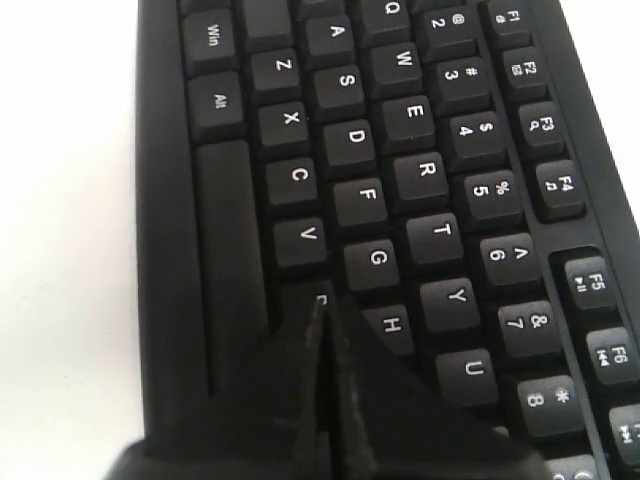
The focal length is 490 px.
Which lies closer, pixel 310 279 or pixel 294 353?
pixel 294 353

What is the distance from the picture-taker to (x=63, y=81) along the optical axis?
0.179m

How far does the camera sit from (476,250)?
5.43 inches

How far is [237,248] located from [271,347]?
5.7cm

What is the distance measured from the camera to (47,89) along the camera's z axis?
0.178 meters

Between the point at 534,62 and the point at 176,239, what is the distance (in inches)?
4.79

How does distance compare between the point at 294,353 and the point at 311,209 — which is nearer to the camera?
the point at 294,353

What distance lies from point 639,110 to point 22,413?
222 mm

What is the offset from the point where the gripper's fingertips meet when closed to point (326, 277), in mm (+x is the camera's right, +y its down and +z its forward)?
(1, -18, 19)

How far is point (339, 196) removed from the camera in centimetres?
14.4

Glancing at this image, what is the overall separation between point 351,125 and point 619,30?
0.111 m

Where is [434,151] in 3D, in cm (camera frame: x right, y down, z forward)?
(3.5, -2.1, 14.9)

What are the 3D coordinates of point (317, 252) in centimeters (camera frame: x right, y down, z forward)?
(0.0, 0.9, 14.0)

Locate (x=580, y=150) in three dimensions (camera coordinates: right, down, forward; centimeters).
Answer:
(7.7, -2.1, 14.6)

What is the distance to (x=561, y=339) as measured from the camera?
12.9 centimetres

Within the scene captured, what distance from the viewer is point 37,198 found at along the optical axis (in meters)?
0.167

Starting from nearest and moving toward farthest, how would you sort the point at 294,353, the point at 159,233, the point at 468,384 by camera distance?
the point at 294,353 → the point at 468,384 → the point at 159,233

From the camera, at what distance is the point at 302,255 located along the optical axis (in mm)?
140

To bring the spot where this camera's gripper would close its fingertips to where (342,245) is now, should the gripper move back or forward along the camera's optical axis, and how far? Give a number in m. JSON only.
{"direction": "forward", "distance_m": 0.021}

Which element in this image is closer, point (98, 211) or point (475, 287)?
point (475, 287)

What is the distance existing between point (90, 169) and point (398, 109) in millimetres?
105

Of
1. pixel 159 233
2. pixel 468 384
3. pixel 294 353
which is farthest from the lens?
pixel 159 233

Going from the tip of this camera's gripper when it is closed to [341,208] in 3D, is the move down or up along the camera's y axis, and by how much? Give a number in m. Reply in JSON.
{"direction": "up", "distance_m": 0.037}

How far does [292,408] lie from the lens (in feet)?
0.221

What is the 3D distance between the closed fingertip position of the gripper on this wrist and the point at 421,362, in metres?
0.028

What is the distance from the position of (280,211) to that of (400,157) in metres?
0.039

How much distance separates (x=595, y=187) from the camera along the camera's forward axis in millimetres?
143
